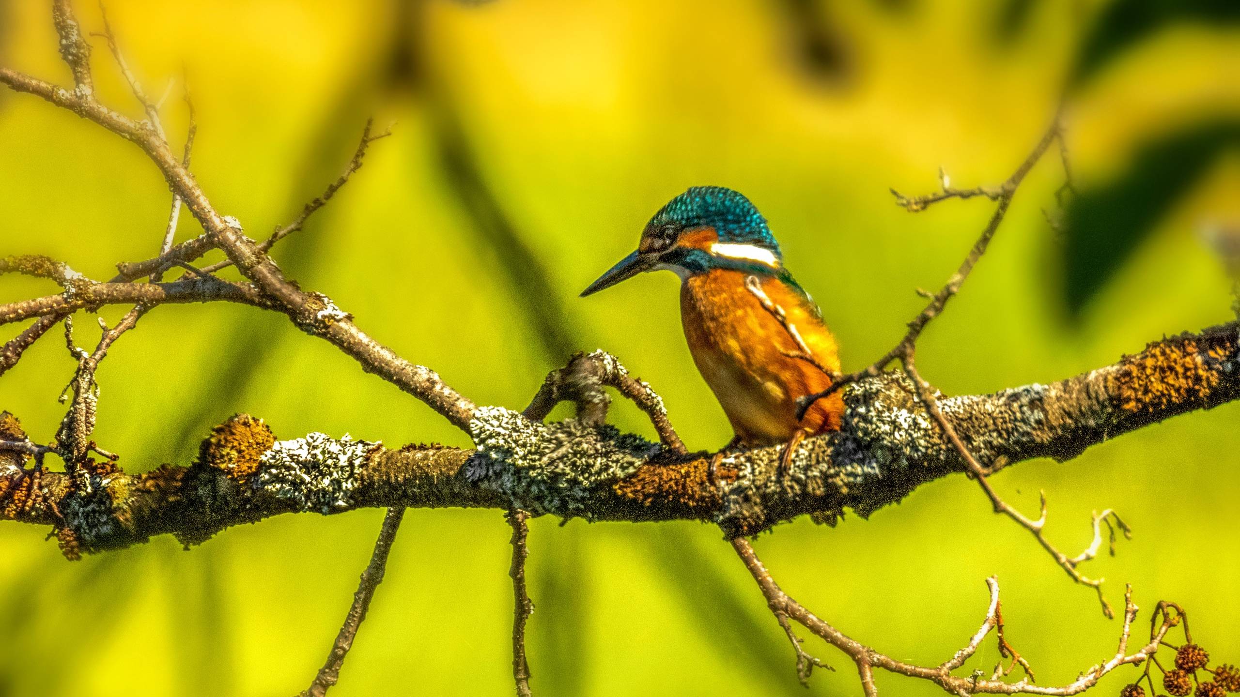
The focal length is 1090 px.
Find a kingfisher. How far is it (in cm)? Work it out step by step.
Location: (740, 318)
Endpoints: (676, 199), (807, 434)
Size in pixels = sqrt((807 - 676)^2 + (434 - 199)^2) = 269 px
Actual size: about 10.2 cm
Depth = focal length * actual size / size in pixels = 1090 * 10.2 / 269 = 41.3 cm
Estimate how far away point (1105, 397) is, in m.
0.283
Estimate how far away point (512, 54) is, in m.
0.554
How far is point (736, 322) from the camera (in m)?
0.403
